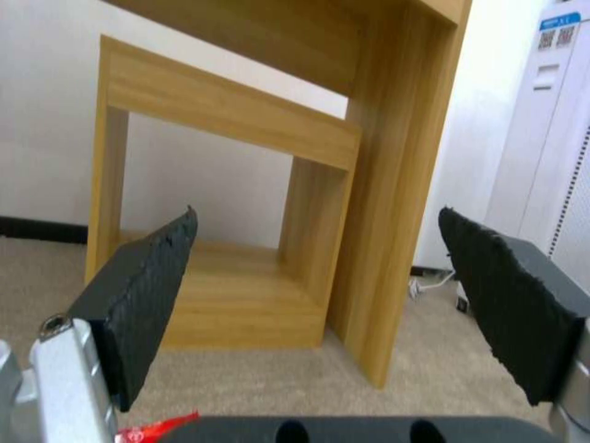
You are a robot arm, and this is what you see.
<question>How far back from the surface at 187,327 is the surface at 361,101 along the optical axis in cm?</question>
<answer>19.4</answer>
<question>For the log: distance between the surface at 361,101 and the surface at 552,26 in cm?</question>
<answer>79.5</answer>
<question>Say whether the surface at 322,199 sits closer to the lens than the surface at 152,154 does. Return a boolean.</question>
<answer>True</answer>
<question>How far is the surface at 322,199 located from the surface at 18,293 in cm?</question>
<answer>79.5</answer>
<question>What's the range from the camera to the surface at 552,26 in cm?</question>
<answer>107.4</answer>
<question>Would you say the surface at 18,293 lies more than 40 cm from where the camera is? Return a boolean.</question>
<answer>True</answer>
